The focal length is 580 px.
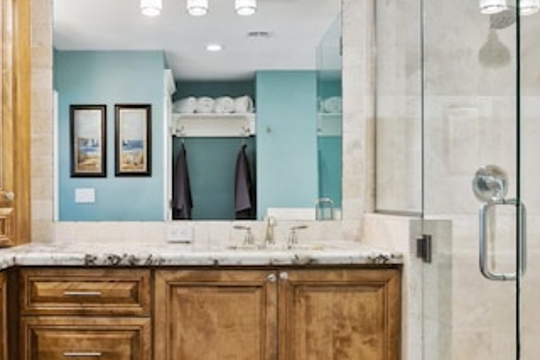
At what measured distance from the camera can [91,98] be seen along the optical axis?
2.83 m

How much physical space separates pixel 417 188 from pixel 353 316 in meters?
0.58

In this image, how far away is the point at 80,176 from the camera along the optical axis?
2810 millimetres

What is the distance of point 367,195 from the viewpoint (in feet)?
9.54

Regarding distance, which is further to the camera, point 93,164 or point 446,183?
point 93,164

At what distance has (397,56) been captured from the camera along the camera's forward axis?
266 centimetres

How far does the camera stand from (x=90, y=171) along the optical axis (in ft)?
9.23

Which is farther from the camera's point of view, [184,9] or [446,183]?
[184,9]

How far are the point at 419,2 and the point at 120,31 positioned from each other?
4.63 ft

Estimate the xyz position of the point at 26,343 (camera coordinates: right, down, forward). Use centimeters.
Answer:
(-97, 65, 220)

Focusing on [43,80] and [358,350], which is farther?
[43,80]

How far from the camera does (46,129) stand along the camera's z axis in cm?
279

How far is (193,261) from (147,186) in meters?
0.70

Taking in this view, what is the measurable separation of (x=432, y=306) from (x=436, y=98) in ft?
2.58

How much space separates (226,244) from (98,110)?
0.92 m

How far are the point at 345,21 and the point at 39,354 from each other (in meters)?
2.09

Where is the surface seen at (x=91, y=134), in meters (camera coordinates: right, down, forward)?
(-0.89, -0.23, 2.82)

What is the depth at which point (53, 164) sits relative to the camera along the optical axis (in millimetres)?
2796

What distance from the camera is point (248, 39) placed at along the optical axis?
2907 mm

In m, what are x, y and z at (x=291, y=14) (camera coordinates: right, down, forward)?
(0.10, -0.82, 2.94)

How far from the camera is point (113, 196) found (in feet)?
9.26
